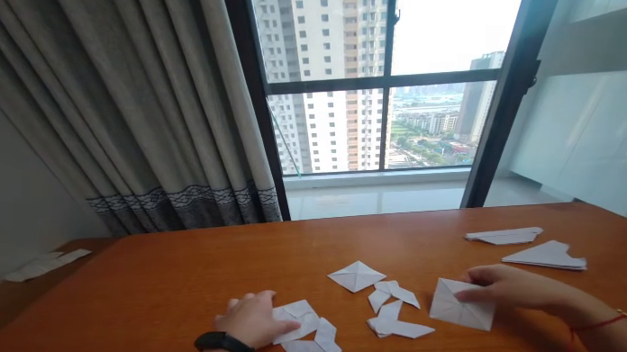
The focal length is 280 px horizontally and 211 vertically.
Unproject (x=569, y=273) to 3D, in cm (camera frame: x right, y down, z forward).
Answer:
(40.3, 19.7, 38.7)

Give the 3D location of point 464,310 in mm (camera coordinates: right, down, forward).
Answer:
(199, 230, 313)

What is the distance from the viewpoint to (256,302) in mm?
311

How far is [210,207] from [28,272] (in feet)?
2.19

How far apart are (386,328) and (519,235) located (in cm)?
39.0

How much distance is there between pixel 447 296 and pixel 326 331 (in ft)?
0.58

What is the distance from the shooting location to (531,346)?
0.27 m

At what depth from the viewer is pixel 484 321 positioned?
0.30m

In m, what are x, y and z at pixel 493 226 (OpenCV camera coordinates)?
(0.380, 0.139, 0.559)

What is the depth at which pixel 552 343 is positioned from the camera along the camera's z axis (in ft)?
0.88

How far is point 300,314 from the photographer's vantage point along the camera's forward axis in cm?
35.7

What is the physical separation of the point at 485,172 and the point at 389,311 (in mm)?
1190

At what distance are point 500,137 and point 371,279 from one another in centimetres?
112.6

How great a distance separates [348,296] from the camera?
1.265 ft

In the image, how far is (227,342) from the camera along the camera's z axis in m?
0.24

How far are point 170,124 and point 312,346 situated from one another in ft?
3.21

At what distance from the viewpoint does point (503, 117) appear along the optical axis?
1.17 m

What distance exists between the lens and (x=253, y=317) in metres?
0.28
